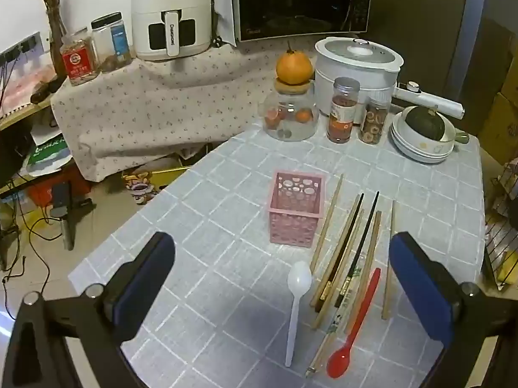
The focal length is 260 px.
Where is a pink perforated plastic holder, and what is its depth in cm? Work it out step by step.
Position in the image: (295, 202)
Opposite edges: (290, 244), (300, 172)
Size in pixels = sqrt((300 - 290)^2 + (244 - 172)^2) = 73 px
Actual size: about 11.4 cm
Depth = focal length * actual size / size in pixels = 260 * 11.4 / 73 = 40.6 cm
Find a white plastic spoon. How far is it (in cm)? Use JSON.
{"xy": [300, 278], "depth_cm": 34.6}
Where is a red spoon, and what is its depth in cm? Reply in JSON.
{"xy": [338, 364], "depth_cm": 25.5}
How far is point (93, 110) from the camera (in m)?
0.579
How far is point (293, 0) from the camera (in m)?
0.610
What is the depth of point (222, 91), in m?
0.744
